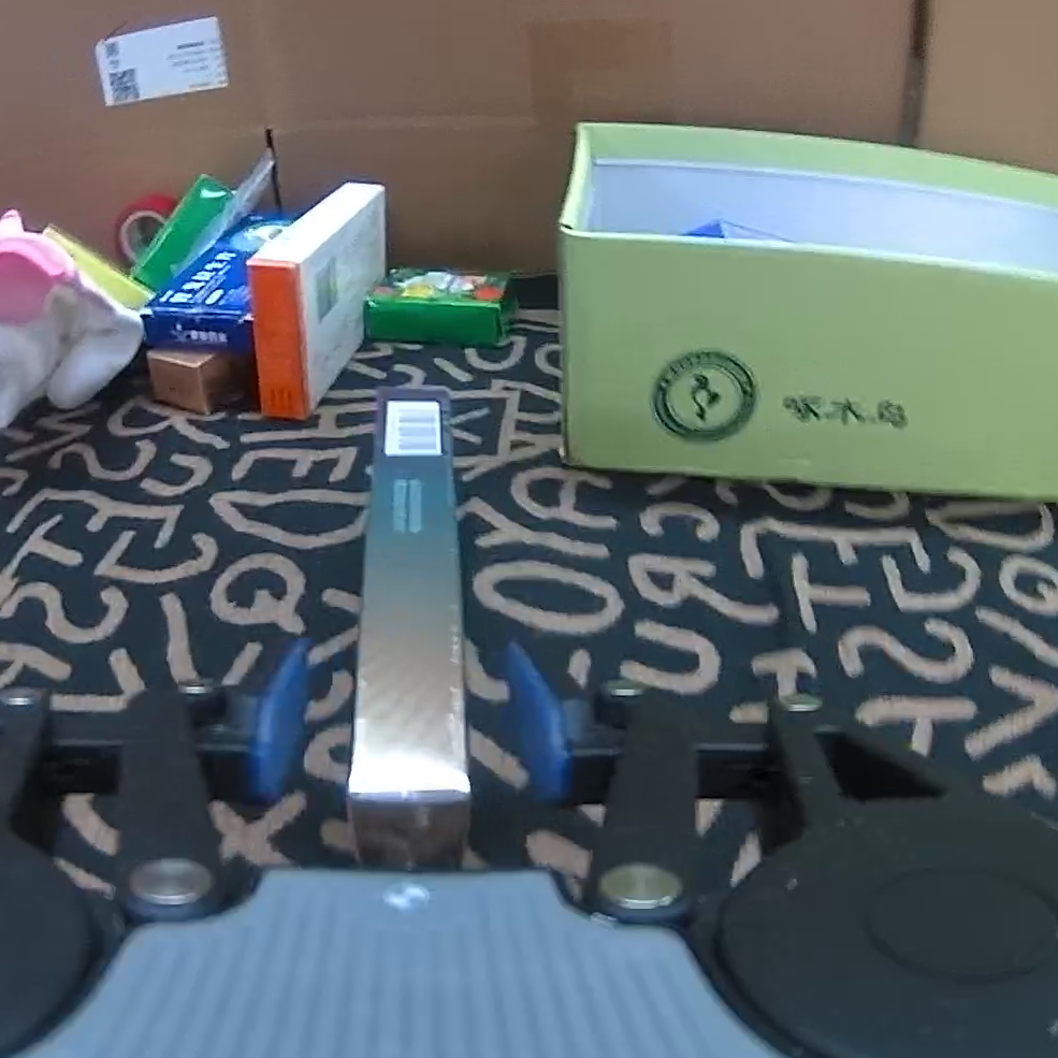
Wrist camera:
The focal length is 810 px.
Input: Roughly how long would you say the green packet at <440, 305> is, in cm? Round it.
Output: 7 cm
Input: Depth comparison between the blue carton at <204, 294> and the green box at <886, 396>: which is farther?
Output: the blue carton
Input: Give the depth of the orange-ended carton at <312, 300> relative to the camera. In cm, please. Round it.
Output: 31 cm
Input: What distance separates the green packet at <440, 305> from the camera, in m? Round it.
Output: 0.36 m
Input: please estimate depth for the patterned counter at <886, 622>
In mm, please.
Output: 210 mm
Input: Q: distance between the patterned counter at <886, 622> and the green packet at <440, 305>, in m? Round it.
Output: 0.23 m
